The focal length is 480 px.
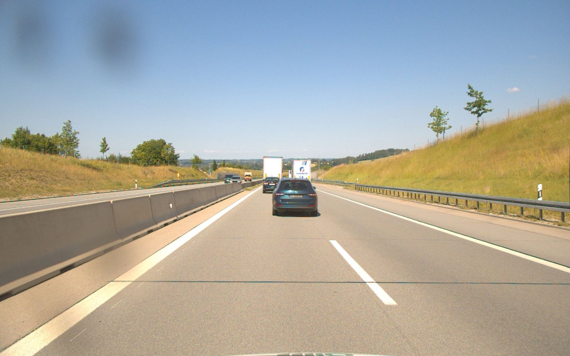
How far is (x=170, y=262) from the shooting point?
28.4 feet

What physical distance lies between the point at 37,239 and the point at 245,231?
6.72m

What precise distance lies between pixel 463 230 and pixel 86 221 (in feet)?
33.8

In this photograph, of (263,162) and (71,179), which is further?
(263,162)

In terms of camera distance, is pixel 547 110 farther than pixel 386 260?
Yes

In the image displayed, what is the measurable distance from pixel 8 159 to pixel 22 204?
1972 centimetres

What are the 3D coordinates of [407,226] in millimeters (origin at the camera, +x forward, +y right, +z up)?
(15347, 3784, -1561)

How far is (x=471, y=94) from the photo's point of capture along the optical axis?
45348mm

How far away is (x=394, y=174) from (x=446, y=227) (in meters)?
37.3

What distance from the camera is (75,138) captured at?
57799 mm

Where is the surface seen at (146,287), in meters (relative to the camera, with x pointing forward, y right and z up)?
(6.64, -1.98, -1.49)

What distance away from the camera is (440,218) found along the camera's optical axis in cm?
1854

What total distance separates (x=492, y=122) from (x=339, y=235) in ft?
125

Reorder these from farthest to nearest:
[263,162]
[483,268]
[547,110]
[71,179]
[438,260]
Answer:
[263,162] → [71,179] → [547,110] → [438,260] → [483,268]

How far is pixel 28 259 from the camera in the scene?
7021 mm

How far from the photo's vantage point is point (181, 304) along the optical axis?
587 cm

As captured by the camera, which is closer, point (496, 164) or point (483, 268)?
point (483, 268)

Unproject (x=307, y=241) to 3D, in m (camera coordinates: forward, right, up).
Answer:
(11.49, 0.43, -1.51)

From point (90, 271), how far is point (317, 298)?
4102 mm

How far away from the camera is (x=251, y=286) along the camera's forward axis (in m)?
6.78

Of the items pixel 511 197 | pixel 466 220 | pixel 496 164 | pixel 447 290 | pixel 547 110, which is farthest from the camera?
pixel 547 110

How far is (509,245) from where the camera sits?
11.1 metres

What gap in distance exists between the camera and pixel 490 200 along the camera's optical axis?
2119 centimetres
